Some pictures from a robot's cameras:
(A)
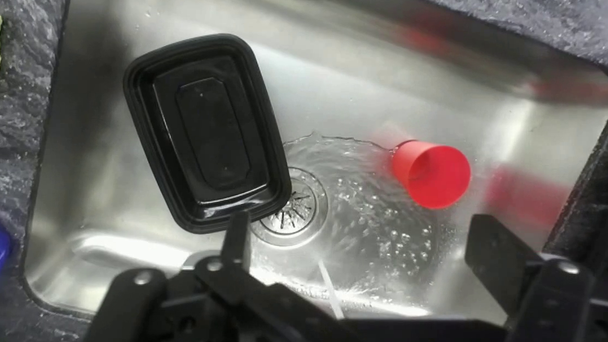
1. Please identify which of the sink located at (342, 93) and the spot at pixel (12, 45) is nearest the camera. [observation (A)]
The spot at pixel (12, 45)
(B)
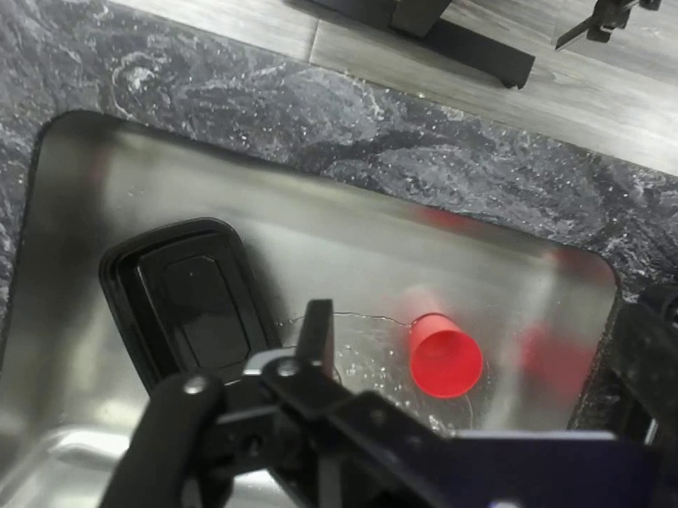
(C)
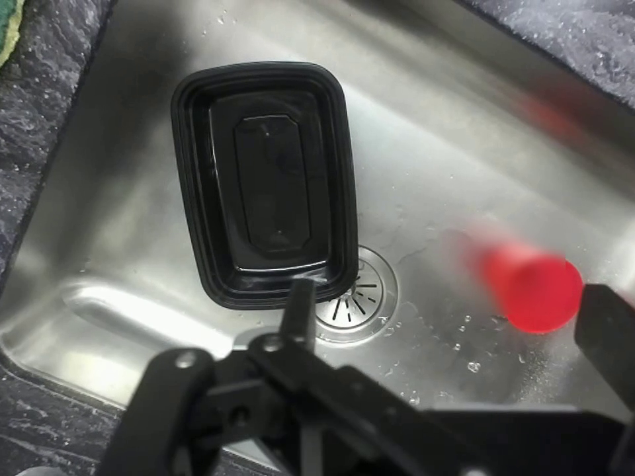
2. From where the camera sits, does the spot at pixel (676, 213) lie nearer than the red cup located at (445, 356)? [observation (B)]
Yes
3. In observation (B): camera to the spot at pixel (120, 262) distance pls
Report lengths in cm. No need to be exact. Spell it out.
Fifty-six centimetres
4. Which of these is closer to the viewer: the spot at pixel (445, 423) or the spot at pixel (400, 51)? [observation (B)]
The spot at pixel (445, 423)
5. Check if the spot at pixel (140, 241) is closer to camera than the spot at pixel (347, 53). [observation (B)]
Yes
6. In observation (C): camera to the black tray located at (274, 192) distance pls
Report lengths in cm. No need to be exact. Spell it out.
Forty-nine centimetres
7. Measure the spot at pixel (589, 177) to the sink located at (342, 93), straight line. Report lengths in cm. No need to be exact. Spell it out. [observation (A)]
Twenty-eight centimetres
